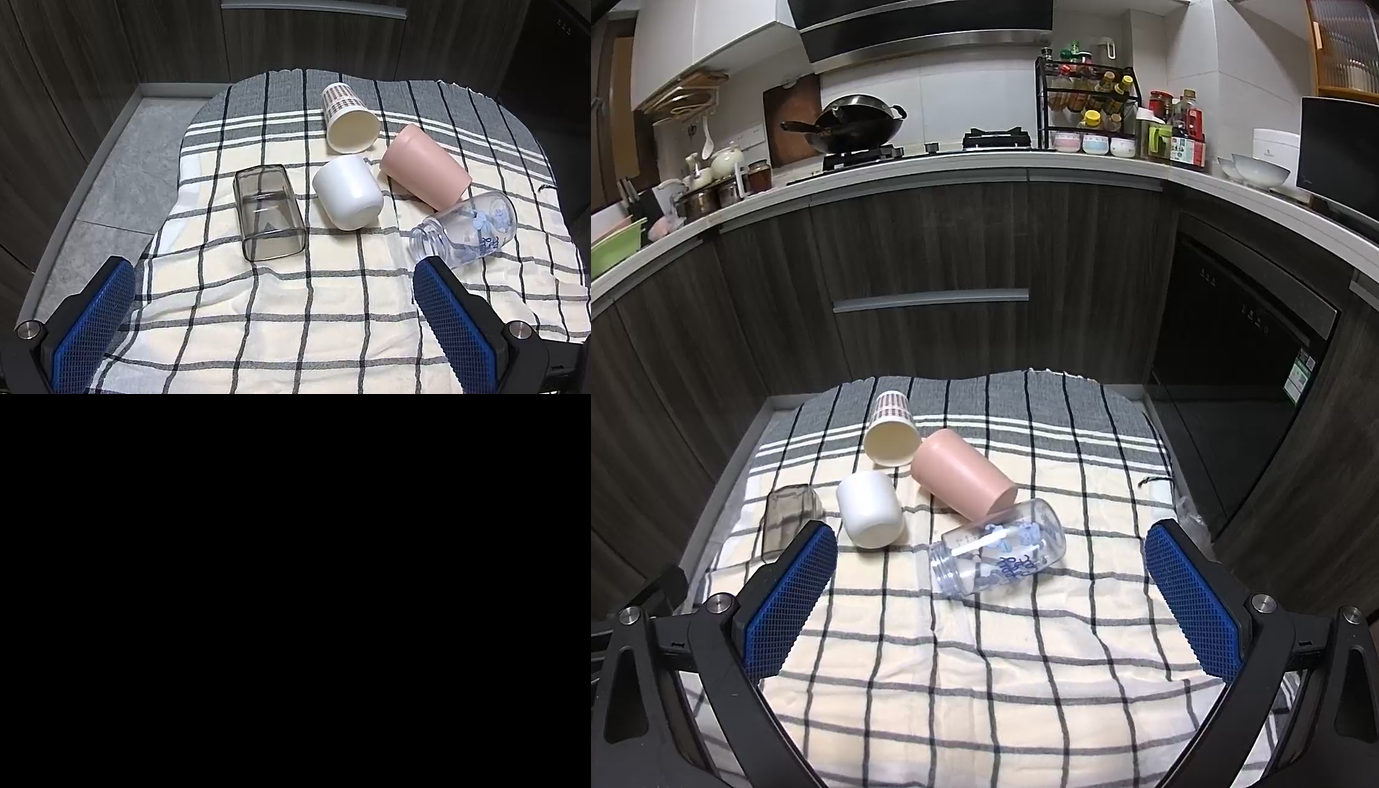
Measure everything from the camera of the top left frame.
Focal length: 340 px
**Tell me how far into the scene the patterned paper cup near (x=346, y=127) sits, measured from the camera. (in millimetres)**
430 mm

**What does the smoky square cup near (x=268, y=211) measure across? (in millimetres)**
72 mm

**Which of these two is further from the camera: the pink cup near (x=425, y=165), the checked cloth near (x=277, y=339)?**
the pink cup

